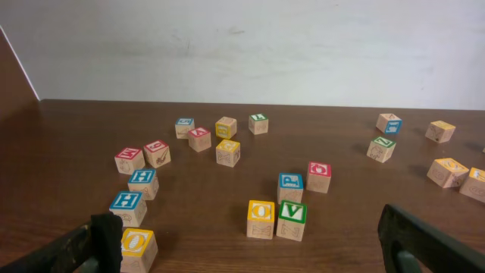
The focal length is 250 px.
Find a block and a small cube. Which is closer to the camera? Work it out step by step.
Block: pixel (261, 208), depth ≈ 28.5 cm
Small cube: pixel (129, 159), depth ≈ 36.2 cm
Compare the depths: 28.5 < 36.2
Closer to the camera: block
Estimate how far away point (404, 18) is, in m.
0.51
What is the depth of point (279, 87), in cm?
60.0
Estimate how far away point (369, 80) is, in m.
0.58
